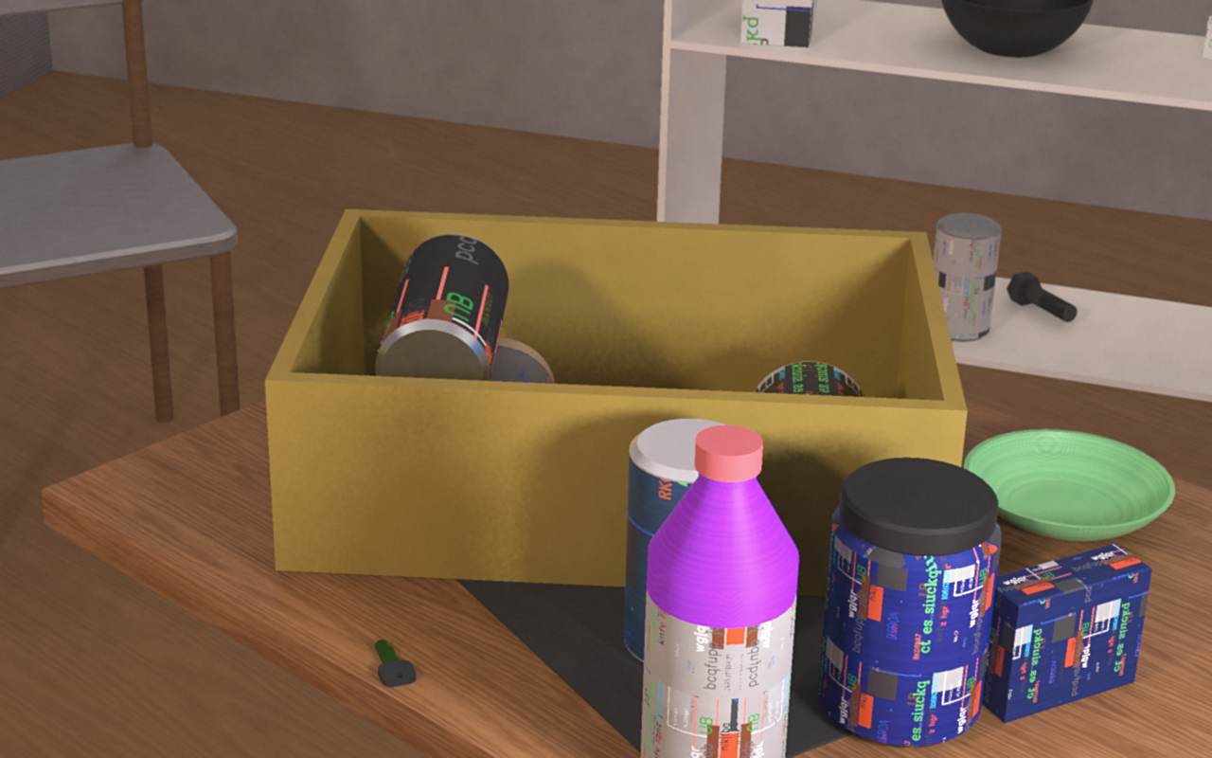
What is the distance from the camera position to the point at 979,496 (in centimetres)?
100.8

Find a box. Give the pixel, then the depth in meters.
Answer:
(1064, 631), 1.050 meters

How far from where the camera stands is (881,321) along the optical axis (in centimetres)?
135.8

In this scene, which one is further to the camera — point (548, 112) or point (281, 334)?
point (548, 112)

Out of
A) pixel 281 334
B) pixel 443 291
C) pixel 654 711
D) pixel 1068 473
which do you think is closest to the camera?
pixel 654 711

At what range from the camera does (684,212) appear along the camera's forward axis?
224.8 centimetres

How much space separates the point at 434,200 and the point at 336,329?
2945 millimetres

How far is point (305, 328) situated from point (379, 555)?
0.138m

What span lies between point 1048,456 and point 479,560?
0.377 m

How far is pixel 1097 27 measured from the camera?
2.168 meters

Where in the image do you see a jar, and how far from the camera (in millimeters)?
(909,602), 990 millimeters

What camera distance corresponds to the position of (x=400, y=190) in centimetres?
424.2

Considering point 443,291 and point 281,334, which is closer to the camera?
point 443,291

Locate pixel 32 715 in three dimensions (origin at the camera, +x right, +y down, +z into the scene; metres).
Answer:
(-0.711, 0.417, 2.559)

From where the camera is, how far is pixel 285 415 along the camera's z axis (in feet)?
3.712

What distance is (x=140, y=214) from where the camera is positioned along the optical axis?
283.8 centimetres

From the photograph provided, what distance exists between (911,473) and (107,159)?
2.223m

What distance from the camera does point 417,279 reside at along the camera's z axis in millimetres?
1210

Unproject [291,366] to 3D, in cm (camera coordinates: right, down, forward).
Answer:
(-17.4, -0.7, 113.9)
